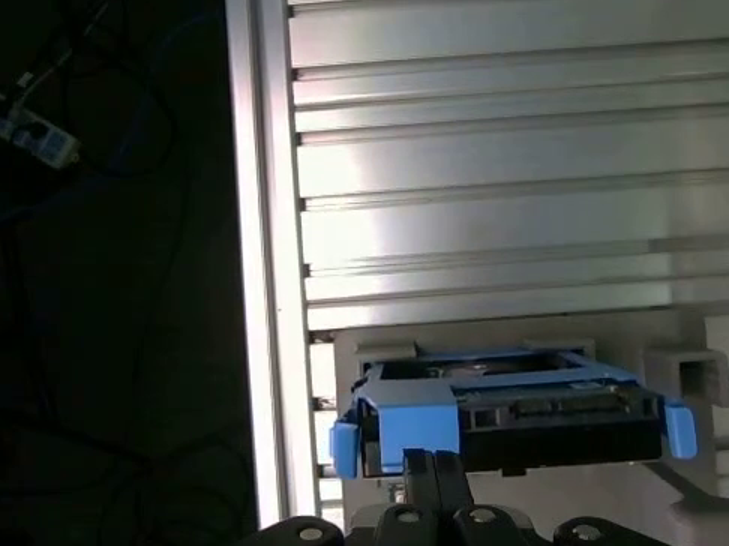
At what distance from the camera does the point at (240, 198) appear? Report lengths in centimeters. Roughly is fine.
36
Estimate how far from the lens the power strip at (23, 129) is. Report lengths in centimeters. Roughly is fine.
122
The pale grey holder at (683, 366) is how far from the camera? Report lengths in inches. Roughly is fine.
13
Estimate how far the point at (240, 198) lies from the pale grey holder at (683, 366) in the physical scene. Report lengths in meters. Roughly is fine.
0.27
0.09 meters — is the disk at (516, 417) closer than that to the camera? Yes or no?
no
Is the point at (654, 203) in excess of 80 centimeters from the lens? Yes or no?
no
